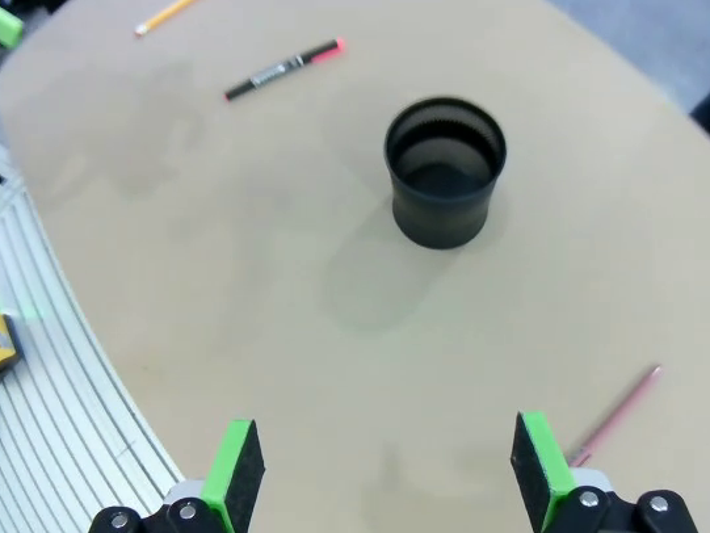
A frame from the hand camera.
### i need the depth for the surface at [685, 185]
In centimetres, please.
It's about 38 cm away.

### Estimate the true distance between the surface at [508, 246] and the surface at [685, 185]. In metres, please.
Best guess: 0.20 m.

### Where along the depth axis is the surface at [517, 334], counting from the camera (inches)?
Maybe 14 in.

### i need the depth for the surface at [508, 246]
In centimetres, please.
It's 39 cm away.

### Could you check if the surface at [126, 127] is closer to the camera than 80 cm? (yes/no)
Yes.

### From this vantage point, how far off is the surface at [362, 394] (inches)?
It's about 14 in away.

